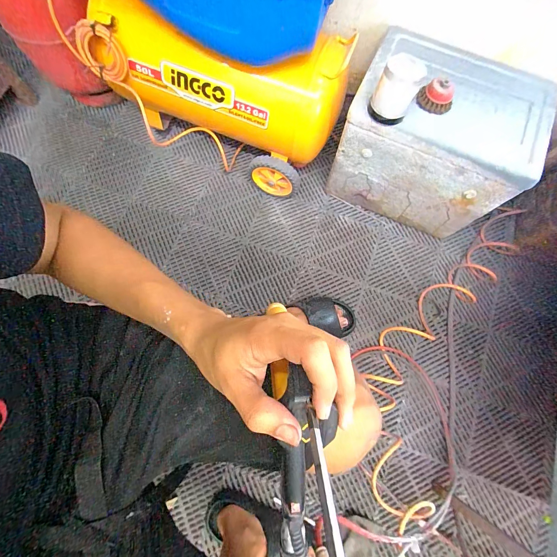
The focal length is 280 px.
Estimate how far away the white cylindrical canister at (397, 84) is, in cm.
57.1
